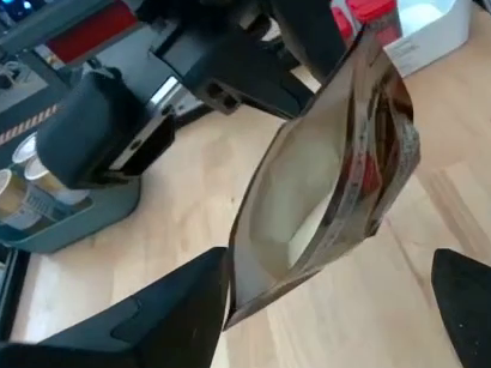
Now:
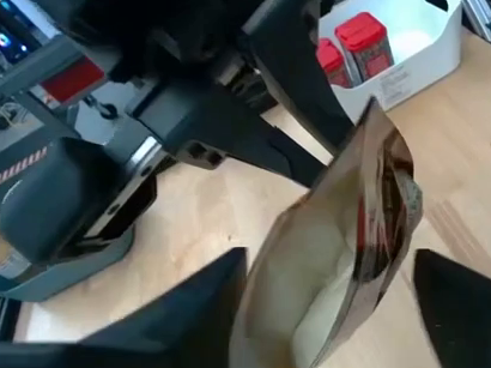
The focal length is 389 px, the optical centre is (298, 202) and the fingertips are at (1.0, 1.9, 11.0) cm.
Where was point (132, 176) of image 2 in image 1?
[153, 114]
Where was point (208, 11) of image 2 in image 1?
out of view
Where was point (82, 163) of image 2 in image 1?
[110, 97]
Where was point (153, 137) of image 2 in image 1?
[175, 76]
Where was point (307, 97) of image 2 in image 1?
[320, 50]
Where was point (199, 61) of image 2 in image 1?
[219, 5]
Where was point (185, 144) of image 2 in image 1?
[204, 82]
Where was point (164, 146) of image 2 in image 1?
[184, 85]
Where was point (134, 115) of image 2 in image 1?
[158, 54]
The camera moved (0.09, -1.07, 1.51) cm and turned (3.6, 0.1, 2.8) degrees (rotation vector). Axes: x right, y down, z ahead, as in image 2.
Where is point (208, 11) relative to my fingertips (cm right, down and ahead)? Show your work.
Same point in image 1: out of view, so can't triangulate
Depth ≈ 12.8 cm
Right of the camera = (x - centre x) · depth / focal length = (208 - 298) · 12.8 / 389 = -3.0 cm
Down from the camera = (y - centre y) · depth / focal length = (11 - 202) · 12.8 / 389 = -6.3 cm
Offset = (right, down, depth) - fingertips = (-3.0, -6.3, 12.8) - (1.0, 1.9, 11.0) = (-4.0, -8.2, 1.8) cm
Between the fingers? no
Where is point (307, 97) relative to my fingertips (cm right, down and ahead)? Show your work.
Same point in image 1: (320, 50)
Lens distortion: small, but the point shifts too little to triangulate reliably
Depth ≈ 13.5 cm
Right of the camera = (x - centre x) · depth / focal length = (307 - 298) · 13.5 / 389 = 0.3 cm
Down from the camera = (y - centre y) · depth / focal length = (97 - 202) · 13.5 / 389 = -3.6 cm
Offset = (right, down, depth) - fingertips = (0.3, -3.6, 13.5) - (1.0, 1.9, 11.0) = (-0.7, -5.5, 2.5) cm
Between the fingers? no
